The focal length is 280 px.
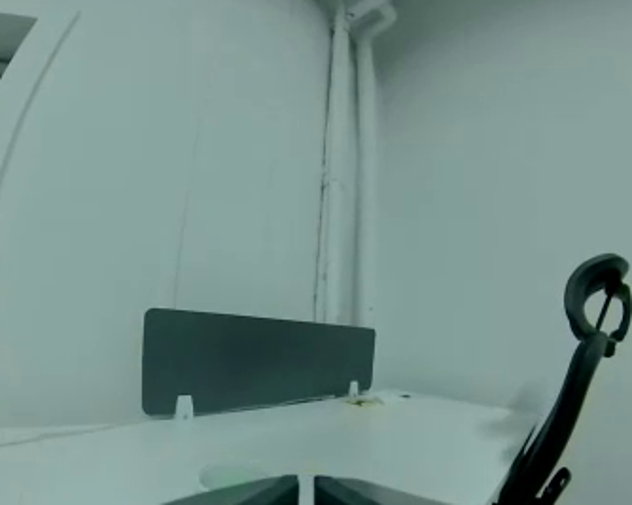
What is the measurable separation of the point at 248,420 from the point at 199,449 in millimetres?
192

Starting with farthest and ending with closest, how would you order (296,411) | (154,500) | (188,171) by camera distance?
(188,171)
(296,411)
(154,500)

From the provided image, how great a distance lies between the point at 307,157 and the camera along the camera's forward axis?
1.16 meters

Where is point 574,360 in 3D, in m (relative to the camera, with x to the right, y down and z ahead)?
(0.375, 0.127, 0.309)

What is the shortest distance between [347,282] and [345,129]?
662mm

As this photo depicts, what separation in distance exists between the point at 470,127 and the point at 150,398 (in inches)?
61.31

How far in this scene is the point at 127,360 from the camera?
1.901 ft

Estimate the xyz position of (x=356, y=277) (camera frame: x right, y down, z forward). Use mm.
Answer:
(169, 98, 1183)

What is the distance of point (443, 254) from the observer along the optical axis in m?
1.16

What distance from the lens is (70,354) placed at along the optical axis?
1.626 ft

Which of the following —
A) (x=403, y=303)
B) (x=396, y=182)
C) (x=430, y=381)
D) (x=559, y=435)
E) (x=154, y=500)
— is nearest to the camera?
(x=154, y=500)

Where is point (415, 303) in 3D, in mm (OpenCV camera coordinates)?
(424, 204, 1169)

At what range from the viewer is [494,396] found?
84.6cm

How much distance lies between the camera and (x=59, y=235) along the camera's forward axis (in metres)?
0.54

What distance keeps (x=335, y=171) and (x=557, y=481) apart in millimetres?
1198

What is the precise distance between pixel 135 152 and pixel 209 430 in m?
0.73

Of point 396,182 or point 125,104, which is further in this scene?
point 396,182

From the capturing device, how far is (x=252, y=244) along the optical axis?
2.977ft

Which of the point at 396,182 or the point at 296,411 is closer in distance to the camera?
the point at 296,411

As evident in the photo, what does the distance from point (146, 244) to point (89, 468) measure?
1.764 feet

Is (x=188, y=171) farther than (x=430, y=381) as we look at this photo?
No

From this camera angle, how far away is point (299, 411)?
0.68 m

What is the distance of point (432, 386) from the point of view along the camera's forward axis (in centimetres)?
100.4
